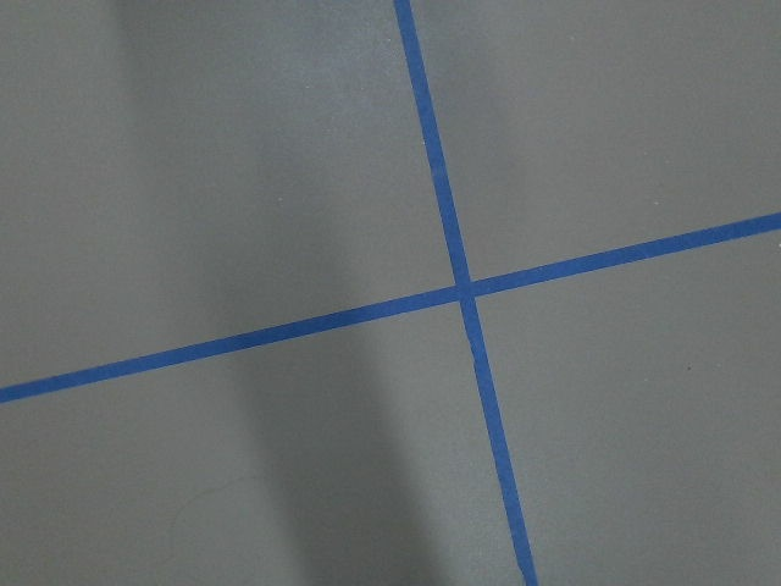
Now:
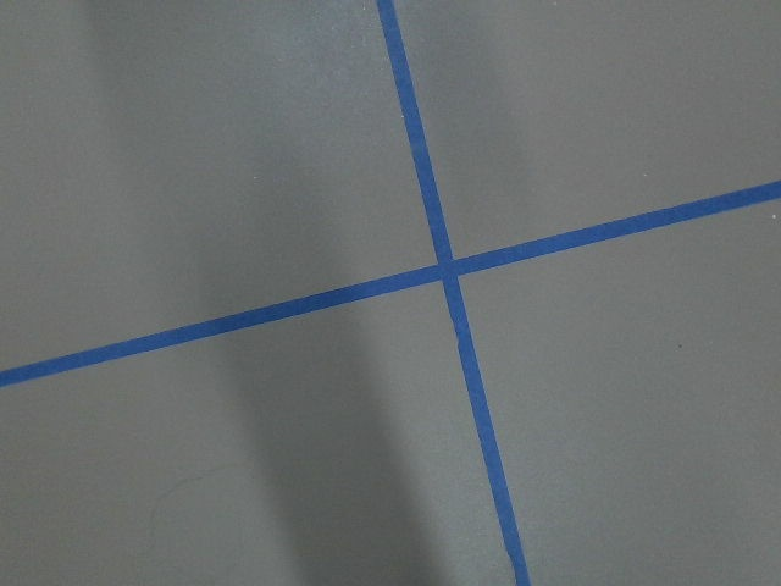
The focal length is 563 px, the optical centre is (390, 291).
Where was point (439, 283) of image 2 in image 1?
[457, 304]
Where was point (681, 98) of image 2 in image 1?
[691, 130]
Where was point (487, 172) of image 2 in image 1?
[504, 198]
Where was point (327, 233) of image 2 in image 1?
[349, 254]
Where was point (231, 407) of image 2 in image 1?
[251, 421]
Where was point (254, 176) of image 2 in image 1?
[279, 197]
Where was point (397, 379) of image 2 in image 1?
[414, 396]
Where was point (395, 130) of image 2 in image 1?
[417, 155]
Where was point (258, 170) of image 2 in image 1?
[282, 192]
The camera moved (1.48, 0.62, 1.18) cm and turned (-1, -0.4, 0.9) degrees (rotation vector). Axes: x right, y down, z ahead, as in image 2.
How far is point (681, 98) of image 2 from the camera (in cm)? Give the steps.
In image 1: (691, 130)
Lens distortion: small
With the camera's turn undone = (691, 130) rotated by (1, 0.4, -0.9) degrees = (695, 114)
Parallax in y = 114 − 98 = 16 px
Pixels from centre = 114 − 291 = -177 px
Depth = (focal length × move down − pixels from centre × move ahead) / parallax = (563 × 0.62 − (-177) × 1.18) / 16 = (349.06 − (-208.86)) / 16 = 557.92 / 16 = 34.9 cm
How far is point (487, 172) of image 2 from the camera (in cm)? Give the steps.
In image 1: (504, 198)
Lens distortion: small
With the camera's turn undone = (504, 198) rotated by (1, 0.4, -0.9) degrees = (507, 186)
Parallax in x = 507 − 487 = 20 px
Pixels from centre = 507 − 390 = 117 px
Depth = (focal length × move right − pixels from centre × move ahead) / parallax = (563 × 1.48 − 117 × 1.18) / 20 = (833.24 − 138.06) / 20 = 695.18 / 20 = 34.8 cm
